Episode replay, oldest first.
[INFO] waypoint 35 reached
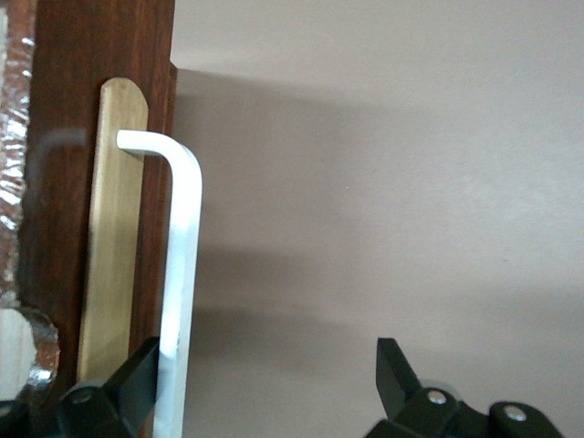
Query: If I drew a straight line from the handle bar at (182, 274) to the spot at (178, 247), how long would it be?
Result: 1.0 centimeters
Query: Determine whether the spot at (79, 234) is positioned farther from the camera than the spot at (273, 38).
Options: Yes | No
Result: No
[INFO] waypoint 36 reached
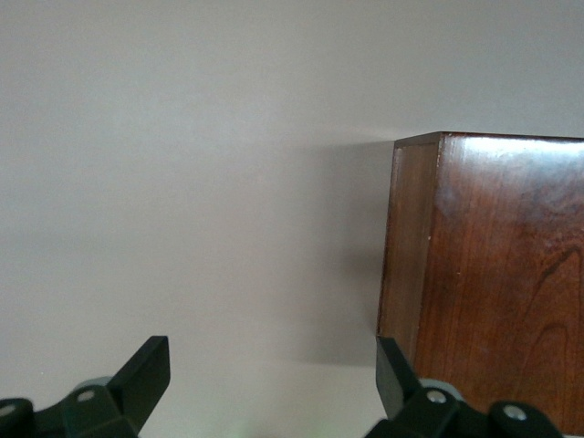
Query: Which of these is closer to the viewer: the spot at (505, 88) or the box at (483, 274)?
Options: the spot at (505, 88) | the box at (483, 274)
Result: the box at (483, 274)
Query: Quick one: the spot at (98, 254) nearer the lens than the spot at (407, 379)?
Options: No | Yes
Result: No
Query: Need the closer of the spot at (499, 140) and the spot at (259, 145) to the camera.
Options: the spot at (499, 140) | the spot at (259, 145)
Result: the spot at (499, 140)
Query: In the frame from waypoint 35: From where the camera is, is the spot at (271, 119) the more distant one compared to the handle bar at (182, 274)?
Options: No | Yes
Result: Yes
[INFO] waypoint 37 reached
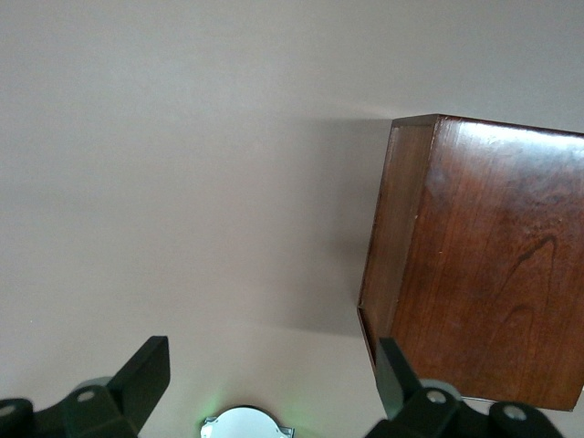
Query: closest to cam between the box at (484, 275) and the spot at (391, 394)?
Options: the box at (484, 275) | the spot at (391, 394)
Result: the spot at (391, 394)
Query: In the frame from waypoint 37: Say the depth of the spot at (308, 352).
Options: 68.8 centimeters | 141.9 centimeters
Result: 68.8 centimeters
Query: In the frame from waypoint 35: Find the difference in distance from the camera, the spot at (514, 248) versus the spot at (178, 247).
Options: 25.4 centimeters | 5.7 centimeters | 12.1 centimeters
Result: 12.1 centimeters
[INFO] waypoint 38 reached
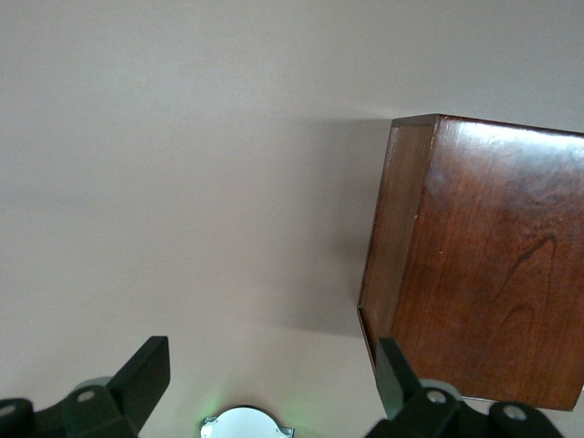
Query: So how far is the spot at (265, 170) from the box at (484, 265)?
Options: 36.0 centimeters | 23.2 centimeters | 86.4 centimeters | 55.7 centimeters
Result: 36.0 centimeters
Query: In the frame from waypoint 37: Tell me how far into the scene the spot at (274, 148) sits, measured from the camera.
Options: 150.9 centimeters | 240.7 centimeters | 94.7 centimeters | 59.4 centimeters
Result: 59.4 centimeters
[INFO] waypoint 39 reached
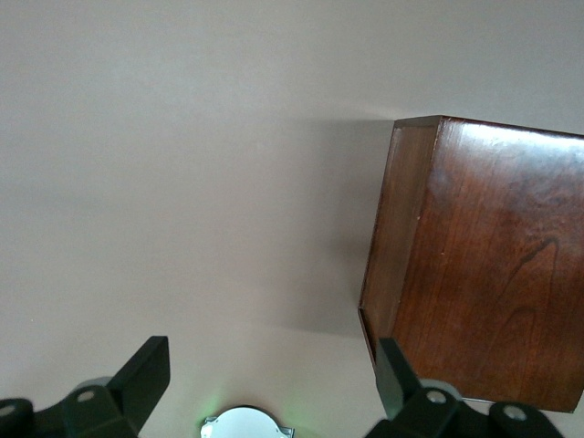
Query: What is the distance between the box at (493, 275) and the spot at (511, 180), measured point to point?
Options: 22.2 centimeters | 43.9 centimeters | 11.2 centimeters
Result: 11.2 centimeters
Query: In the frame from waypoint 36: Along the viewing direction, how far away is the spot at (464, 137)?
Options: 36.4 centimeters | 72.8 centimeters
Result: 36.4 centimeters
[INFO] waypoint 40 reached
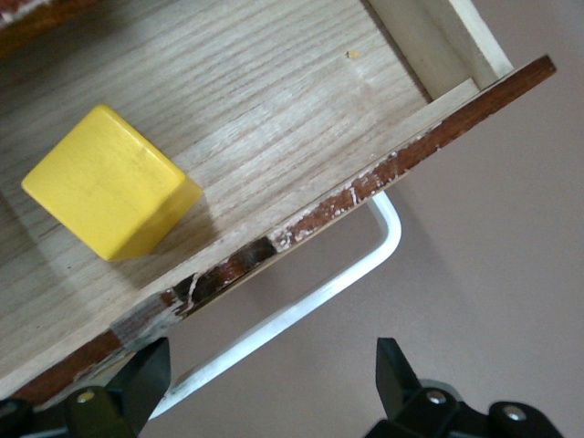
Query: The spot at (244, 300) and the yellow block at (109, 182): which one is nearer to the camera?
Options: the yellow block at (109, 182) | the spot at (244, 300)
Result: the yellow block at (109, 182)
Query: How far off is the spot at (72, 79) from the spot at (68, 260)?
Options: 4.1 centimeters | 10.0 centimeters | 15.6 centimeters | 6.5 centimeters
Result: 10.0 centimeters
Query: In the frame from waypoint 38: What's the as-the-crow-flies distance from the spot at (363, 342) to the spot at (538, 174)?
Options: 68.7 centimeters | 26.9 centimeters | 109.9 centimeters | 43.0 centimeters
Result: 43.0 centimeters
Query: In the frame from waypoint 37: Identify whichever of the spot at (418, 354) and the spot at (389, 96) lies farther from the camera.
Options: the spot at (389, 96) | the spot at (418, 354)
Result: the spot at (389, 96)
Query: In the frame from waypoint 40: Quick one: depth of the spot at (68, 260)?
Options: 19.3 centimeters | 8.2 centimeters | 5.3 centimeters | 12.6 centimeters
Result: 19.3 centimeters
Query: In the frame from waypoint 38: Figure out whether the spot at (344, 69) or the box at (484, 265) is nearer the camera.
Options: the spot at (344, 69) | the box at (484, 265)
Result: the box at (484, 265)
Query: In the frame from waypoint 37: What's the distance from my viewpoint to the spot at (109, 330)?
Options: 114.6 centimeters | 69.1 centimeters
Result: 69.1 centimeters
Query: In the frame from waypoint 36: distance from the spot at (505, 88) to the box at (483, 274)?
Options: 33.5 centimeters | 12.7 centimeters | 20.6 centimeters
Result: 33.5 centimeters
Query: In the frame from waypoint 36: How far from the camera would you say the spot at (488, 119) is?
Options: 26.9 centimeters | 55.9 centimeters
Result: 55.9 centimeters
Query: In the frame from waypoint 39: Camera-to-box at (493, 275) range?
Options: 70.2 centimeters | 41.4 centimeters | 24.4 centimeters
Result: 41.4 centimeters
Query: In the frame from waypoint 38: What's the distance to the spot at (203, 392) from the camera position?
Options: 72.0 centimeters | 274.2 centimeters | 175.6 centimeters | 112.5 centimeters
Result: 72.0 centimeters
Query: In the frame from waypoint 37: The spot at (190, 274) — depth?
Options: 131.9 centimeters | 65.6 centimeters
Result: 65.6 centimeters
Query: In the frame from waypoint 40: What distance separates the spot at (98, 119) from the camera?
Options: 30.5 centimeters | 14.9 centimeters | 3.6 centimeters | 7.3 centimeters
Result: 14.9 centimeters
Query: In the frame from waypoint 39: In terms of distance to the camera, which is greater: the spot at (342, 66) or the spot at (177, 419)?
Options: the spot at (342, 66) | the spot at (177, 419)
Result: the spot at (177, 419)
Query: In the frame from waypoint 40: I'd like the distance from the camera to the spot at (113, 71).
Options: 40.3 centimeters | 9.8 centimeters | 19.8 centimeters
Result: 19.8 centimeters
